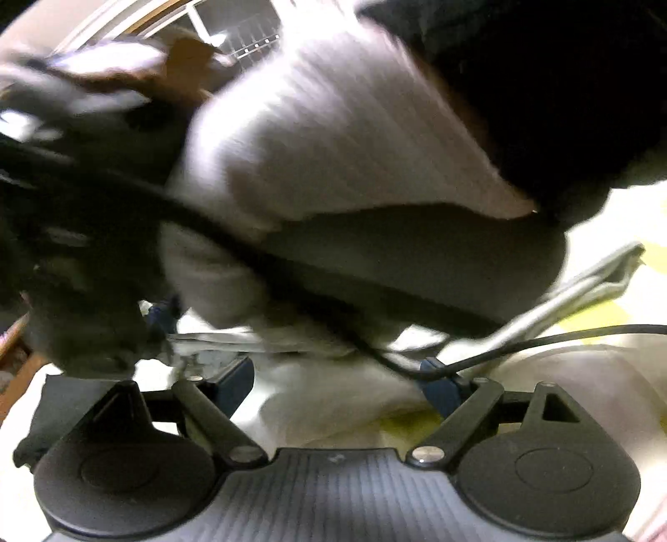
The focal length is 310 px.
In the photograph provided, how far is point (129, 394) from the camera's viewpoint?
0.078m

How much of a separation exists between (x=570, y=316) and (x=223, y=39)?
294.6 centimetres

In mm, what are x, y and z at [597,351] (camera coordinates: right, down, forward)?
(152, 37, 128)

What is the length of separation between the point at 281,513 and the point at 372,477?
0.063 ft

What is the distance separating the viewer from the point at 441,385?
111mm

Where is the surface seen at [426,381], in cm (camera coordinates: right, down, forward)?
(3.8, 3.9, 11.9)

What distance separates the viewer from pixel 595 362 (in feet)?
0.405

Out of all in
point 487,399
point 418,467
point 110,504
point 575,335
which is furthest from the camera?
point 575,335

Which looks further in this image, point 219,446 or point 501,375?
point 501,375

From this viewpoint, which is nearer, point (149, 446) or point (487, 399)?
point (149, 446)

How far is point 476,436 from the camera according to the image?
6.8cm

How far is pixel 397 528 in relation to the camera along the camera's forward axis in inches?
1.50

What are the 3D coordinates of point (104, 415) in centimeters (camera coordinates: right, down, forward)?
(-6.6, 3.7, 6.6)

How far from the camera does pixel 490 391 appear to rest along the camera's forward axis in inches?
3.48

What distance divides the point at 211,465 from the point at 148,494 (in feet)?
0.052

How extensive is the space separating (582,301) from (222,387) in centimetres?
21.0

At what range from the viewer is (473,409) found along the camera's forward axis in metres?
0.078

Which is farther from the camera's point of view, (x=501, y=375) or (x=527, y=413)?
(x=501, y=375)

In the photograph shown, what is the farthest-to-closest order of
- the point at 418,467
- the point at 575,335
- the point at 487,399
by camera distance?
1. the point at 575,335
2. the point at 487,399
3. the point at 418,467

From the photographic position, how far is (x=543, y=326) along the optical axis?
0.505 ft

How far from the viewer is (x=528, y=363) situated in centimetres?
13.9

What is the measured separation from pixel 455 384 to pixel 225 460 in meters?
0.083
